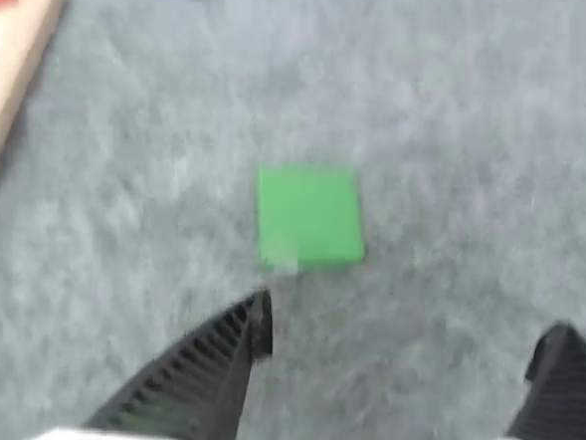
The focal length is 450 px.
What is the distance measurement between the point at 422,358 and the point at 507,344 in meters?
0.034

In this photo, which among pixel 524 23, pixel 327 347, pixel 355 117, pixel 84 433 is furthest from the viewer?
pixel 524 23

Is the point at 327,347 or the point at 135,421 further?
the point at 327,347

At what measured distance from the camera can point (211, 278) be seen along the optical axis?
0.506ft

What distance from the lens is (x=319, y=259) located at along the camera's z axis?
156mm

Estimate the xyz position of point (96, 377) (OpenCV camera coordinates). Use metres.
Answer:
(-0.061, 0.049, 0.140)

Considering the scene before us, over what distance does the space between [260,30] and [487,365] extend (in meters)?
0.154

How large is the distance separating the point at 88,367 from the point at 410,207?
0.125 metres

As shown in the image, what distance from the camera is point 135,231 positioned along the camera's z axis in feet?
0.506

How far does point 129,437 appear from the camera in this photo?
73mm

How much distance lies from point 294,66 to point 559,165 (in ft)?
0.387

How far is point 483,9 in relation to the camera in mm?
206

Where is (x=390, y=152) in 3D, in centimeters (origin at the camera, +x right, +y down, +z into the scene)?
(3.9, -2.7, 17.9)

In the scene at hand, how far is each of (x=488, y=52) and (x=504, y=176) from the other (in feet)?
0.191

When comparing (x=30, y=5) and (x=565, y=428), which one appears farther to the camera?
(x=30, y=5)

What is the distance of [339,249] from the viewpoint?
0.156m

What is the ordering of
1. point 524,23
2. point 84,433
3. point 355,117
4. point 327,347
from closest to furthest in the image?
1. point 84,433
2. point 327,347
3. point 355,117
4. point 524,23

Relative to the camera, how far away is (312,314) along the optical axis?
6.18 inches

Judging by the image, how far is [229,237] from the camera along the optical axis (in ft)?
0.522

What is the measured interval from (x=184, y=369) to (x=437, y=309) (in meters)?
0.103

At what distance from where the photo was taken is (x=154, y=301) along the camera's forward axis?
0.149m

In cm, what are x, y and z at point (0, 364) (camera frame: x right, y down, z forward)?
(-8.8, 4.4, 13.6)

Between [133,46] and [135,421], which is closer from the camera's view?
[135,421]
